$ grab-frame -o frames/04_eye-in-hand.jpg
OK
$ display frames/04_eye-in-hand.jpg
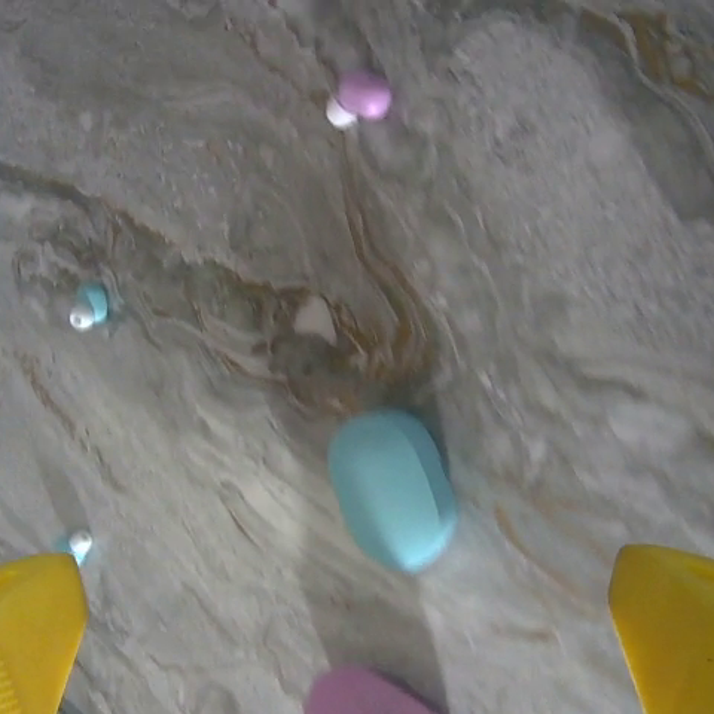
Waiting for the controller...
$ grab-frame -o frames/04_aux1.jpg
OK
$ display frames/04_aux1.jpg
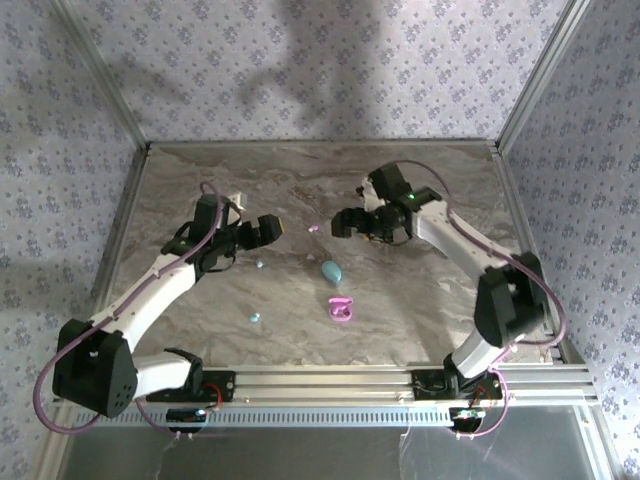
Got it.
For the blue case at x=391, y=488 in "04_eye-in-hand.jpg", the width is 4 cm.
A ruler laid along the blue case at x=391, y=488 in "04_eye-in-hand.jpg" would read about 6 cm.
